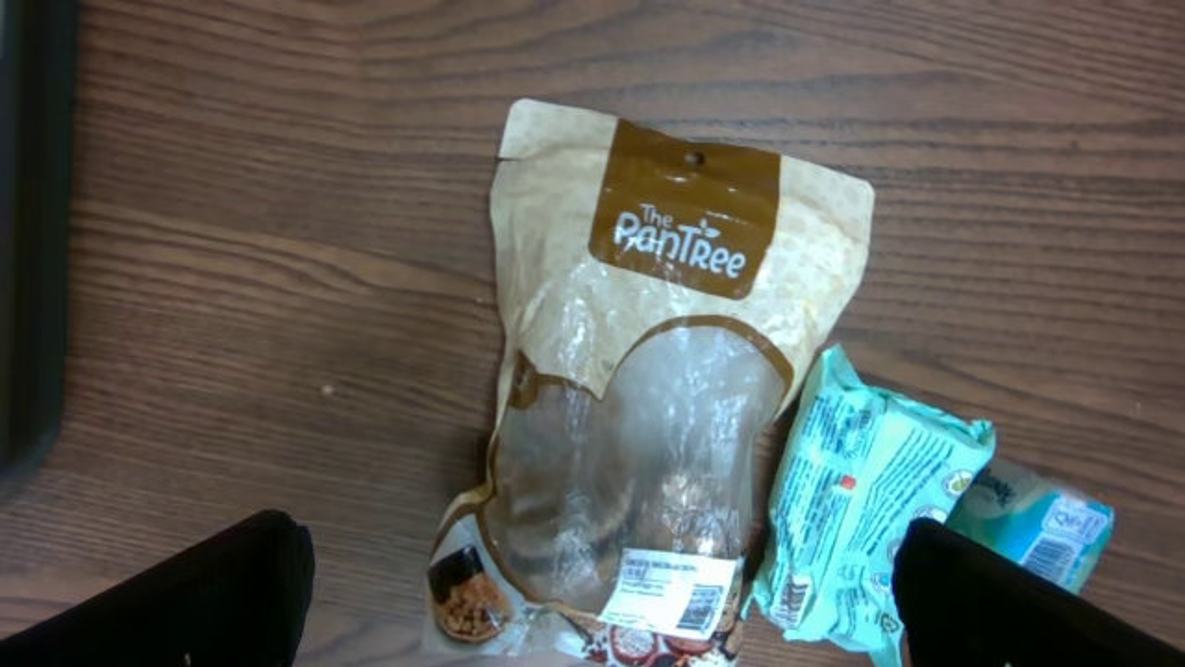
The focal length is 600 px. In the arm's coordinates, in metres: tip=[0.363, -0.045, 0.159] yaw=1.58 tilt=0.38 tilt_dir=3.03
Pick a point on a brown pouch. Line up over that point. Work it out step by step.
Brown pouch: at (648, 373)
Spot straight below the gripper: (576, 397)
Offset right in the image ≈ 0.028 m
Offset up in the image ≈ 0.007 m
Image right, in the arm's axes = (cos(yaw), sin(yaw)) = (cos(1.58), sin(1.58)) = (-0.009, 1.000)
Image up, in the arm's axes = (-sin(yaw), cos(yaw)) = (-1.000, -0.009)
Move = offset right × image right + offset up × image up = 0.028 × (-0.009, 1.000) + 0.007 × (-1.000, -0.009) = (-0.007, 0.028) m
Target = tip + move = (0.363, -0.045) + (-0.007, 0.028) = (0.356, -0.017) m
Distance to move = √((-0.007)² + 0.028²) = 0.029 m
Already lined up (within 0.02 m)? 0.029 ≥ 0.02, so no
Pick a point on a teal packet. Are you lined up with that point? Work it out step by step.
Teal packet: at (861, 490)
Spot straight below the gripper: (576, 397)
Offset right in the image ≈ 0.115 m
Offset up in the image ≈ -0.040 m
Image right, in the arm's axes = (cos(yaw), sin(yaw)) = (cos(1.58), sin(1.58)) = (-0.009, 1.000)
Image up, in the arm's axes = (-sin(yaw), cos(yaw)) = (-1.000, -0.009)
Move = offset right × image right + offset up × image up = 0.115 × (-0.009, 1.000) + (-0.040) × (-1.000, -0.009) = (0.039, 0.115) m
Target = tip + move = (0.363, -0.045) + (0.039, 0.115) = (0.402, 0.070) m
Distance to move = √(0.039² + 0.115²) = 0.121 m
Lined up (within 0.02 m)? 0.121 ≥ 0.02, so no
